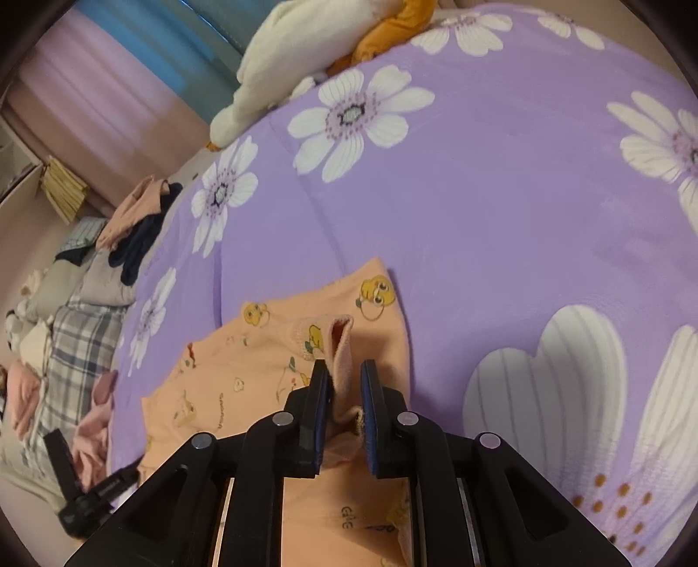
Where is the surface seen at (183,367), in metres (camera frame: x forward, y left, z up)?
(0.270, 0.196, -0.080)

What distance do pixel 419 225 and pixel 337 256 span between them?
0.233 feet

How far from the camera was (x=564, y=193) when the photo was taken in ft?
0.42

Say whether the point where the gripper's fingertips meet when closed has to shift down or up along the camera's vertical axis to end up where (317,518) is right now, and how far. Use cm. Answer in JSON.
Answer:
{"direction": "down", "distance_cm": 8.5}

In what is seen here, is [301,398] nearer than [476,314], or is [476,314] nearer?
[301,398]

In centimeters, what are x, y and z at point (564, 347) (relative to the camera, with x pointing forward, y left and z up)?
(9.7, -10.4, -2.3)

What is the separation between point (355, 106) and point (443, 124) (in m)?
0.17

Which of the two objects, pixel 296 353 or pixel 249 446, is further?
pixel 296 353

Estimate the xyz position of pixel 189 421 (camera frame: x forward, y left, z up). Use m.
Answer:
(0.212, 0.156, -0.119)

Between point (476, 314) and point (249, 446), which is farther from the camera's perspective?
point (476, 314)

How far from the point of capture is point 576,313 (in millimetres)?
100

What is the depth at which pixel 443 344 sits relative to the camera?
13.6 cm

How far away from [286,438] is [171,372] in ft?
1.01

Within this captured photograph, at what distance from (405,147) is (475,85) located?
15.6cm

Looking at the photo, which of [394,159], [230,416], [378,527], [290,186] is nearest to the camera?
[378,527]

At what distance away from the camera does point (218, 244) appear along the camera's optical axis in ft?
1.31

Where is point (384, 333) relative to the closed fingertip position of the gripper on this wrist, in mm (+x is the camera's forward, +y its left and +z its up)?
(19, -19, 18)

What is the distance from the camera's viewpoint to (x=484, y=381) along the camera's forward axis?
0.11m

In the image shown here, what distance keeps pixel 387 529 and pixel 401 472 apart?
65 mm

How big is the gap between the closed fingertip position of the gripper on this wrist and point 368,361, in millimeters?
20

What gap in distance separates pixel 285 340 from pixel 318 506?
11.3 centimetres

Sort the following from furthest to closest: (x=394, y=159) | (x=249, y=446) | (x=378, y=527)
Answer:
1. (x=394, y=159)
2. (x=378, y=527)
3. (x=249, y=446)

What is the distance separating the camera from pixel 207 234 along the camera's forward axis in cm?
45.6

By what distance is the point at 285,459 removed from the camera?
6.4 centimetres

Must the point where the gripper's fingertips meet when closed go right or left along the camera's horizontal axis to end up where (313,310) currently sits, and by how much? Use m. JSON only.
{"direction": "left", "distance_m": 0.027}

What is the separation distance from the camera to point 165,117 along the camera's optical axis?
877 millimetres

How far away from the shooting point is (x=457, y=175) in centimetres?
19.1
